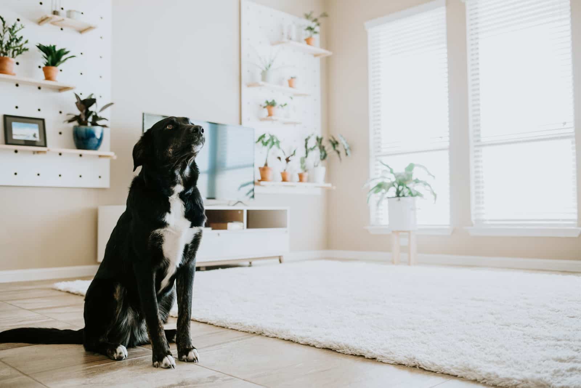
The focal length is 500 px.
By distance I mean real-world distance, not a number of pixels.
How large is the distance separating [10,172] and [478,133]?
389 cm

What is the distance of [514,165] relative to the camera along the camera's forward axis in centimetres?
438

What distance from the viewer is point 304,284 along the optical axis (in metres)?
3.08

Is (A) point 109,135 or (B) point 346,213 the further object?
(B) point 346,213

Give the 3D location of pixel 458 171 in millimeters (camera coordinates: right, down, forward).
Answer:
(1581, -213, 4688)

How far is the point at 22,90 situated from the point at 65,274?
1365 millimetres

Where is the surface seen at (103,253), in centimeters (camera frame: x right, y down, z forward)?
(-139, 44, 370)

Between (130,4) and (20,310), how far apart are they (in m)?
2.78

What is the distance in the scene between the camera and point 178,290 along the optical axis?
1.54 meters

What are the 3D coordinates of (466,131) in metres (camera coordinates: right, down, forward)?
(1.64, -0.58, 4.66)

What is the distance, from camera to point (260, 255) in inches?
177

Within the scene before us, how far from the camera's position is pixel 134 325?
5.33 feet

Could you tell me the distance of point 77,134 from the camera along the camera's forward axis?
3.65 metres

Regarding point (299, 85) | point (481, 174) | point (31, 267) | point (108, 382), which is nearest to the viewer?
point (108, 382)

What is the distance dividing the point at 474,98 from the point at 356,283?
2500 millimetres

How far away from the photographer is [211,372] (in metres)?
1.40

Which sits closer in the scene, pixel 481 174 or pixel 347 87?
pixel 481 174

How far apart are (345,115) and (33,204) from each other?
11.1 ft

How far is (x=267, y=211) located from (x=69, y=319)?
2.84 metres

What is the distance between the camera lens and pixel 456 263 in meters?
4.66

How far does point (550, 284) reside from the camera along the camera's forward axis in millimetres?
3010

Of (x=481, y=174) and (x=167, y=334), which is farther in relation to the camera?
(x=481, y=174)

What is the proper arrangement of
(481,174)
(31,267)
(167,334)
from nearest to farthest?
1. (167,334)
2. (31,267)
3. (481,174)
